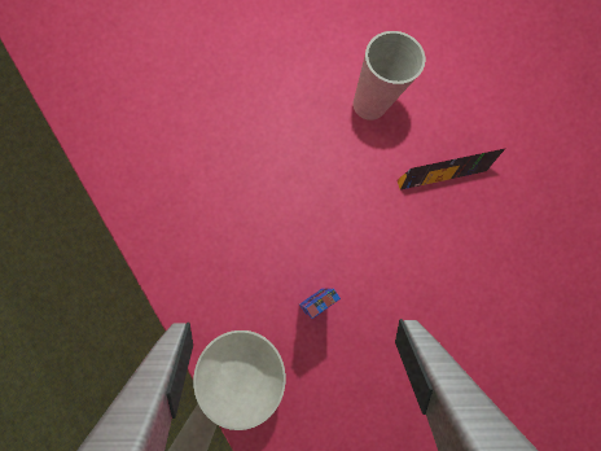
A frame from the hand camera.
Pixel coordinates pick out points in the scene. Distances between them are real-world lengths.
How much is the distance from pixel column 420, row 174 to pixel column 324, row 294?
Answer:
21 cm.
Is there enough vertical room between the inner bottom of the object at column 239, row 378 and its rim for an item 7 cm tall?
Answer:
No.
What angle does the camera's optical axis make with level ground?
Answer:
79°.
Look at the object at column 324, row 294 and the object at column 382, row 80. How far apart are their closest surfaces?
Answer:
23 cm.
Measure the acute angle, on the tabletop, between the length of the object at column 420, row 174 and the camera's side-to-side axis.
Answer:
13°.
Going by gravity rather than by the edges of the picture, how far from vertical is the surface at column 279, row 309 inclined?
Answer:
90°.
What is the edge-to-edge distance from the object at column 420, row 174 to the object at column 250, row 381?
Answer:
26 cm.
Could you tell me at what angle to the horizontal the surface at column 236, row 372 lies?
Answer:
0°.
